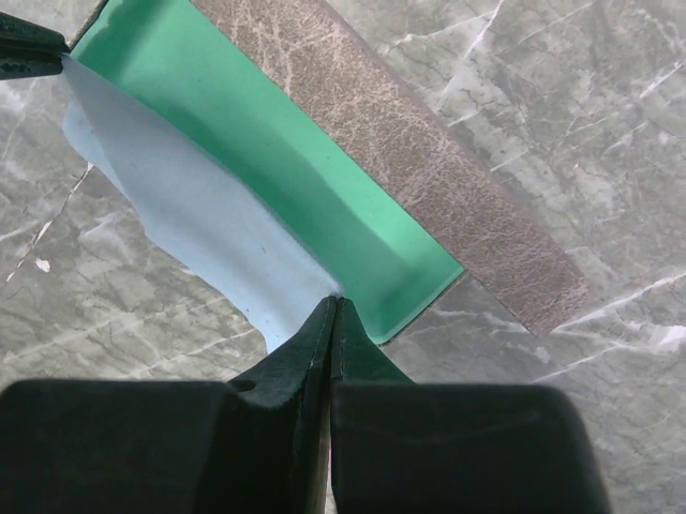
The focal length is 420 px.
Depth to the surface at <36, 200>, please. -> approximately 18.2 cm
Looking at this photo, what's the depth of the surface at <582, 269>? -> approximately 17.6 cm
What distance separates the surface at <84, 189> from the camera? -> approximately 17.9 cm
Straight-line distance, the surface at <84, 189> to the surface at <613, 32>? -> approximately 21.7 cm
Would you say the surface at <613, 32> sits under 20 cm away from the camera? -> yes
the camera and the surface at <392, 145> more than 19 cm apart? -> no
